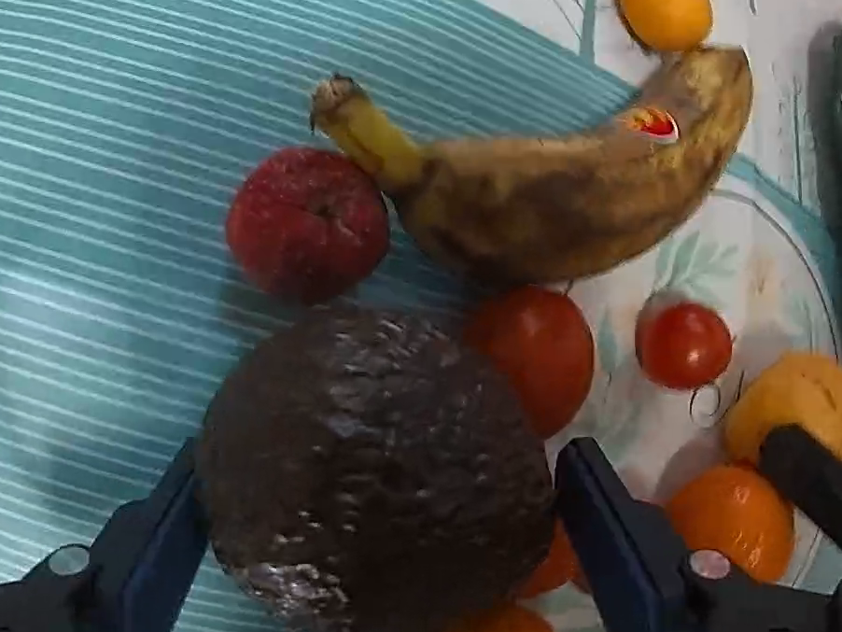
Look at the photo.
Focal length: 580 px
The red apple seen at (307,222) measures 0.031 m across.
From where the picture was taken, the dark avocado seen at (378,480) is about 0.079 m away.
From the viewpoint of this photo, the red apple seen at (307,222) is 0.106 m away.
